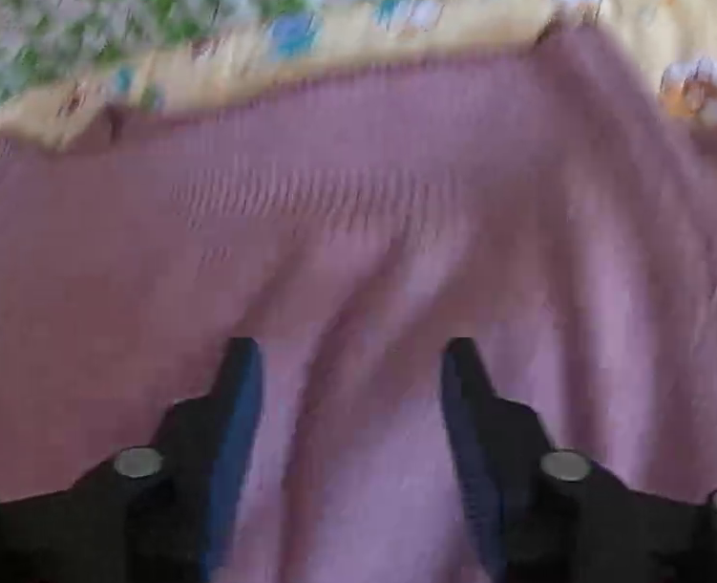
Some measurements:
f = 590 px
depth reading for the surface at <99, 512>: 0.073 metres
range to the surface at <404, 226>: 0.176 metres
deeper of the surface at <648, 523> and the surface at <521, 225>: the surface at <521, 225>
